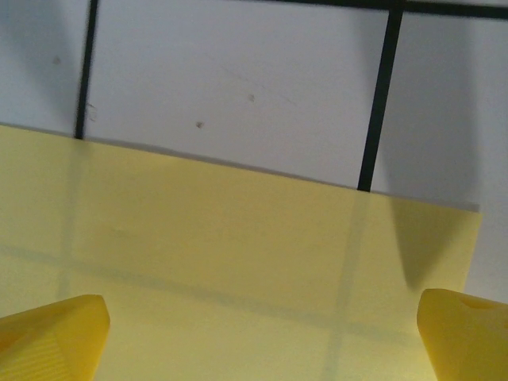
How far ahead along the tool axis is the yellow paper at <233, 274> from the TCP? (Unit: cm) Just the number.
1.4

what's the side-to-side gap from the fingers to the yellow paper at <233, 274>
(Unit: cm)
0.9 left

